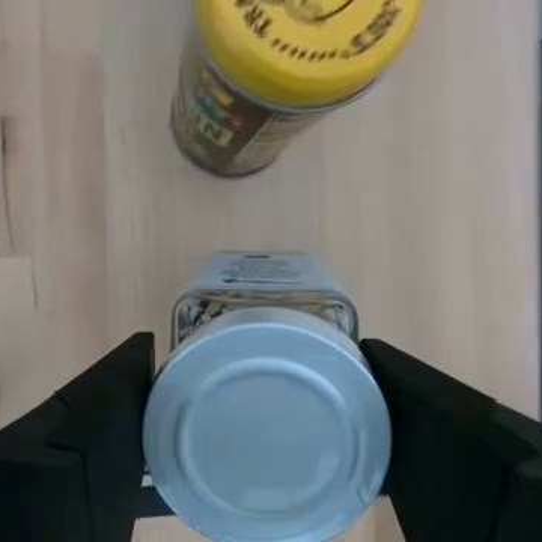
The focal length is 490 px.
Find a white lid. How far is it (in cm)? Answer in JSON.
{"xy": [267, 428], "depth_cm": 8.6}
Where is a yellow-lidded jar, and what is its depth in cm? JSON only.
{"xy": [283, 57], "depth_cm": 9.9}
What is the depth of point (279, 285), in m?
0.118
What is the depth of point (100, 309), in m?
0.345
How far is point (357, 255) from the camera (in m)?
0.214
